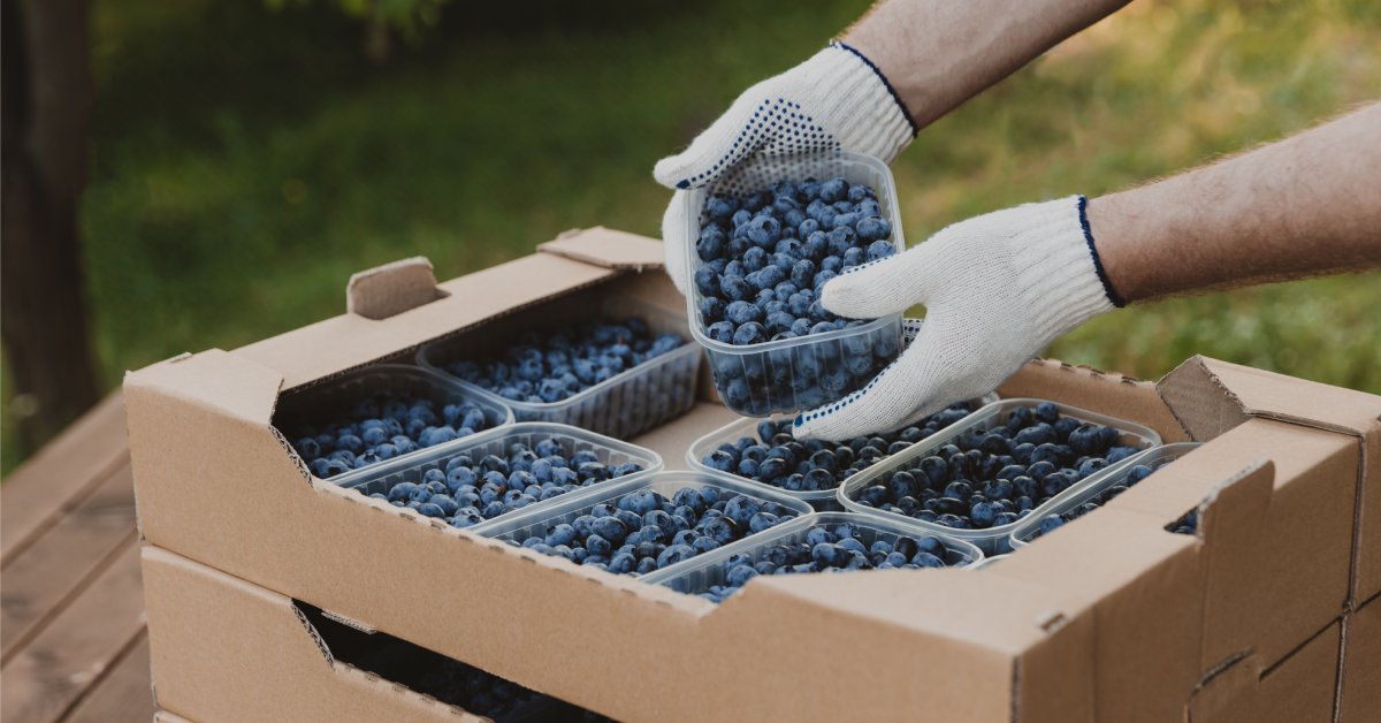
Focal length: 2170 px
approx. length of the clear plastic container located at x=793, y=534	0.174 m
